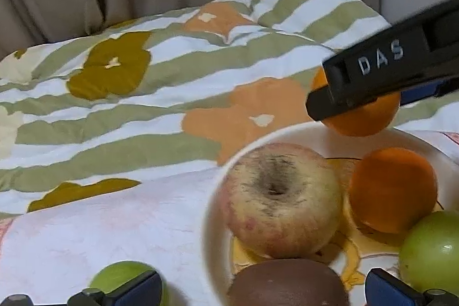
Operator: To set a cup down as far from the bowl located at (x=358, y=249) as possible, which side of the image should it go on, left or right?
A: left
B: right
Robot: A
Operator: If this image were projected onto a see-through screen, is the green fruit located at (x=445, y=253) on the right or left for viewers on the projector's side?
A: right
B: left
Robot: A
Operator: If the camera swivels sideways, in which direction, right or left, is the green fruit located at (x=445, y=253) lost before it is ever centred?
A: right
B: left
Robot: B
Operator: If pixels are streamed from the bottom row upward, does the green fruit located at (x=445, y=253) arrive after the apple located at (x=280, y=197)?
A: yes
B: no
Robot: B
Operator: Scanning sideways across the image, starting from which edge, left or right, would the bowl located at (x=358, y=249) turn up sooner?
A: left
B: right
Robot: B
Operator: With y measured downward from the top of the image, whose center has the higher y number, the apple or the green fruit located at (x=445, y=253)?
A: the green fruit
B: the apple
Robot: A
